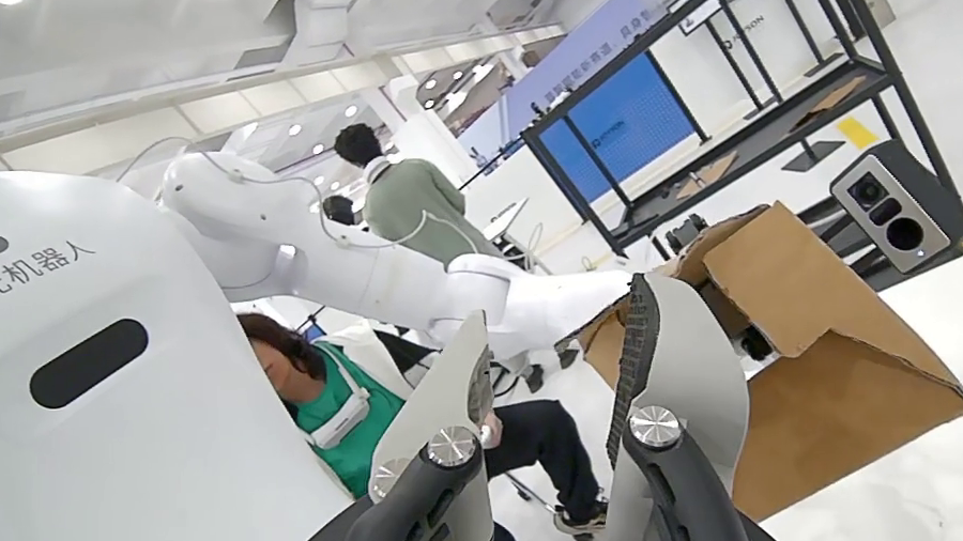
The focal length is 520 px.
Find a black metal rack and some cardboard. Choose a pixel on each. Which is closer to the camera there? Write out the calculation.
Black metal rack: at (790, 123), depth: about 134.6 cm
Cardboard: at (856, 382), depth: about 14.5 cm
Compare the depths: 14.5 < 134.6
Answer: cardboard
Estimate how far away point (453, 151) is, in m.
5.188
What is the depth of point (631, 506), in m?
0.091
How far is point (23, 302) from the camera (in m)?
0.265
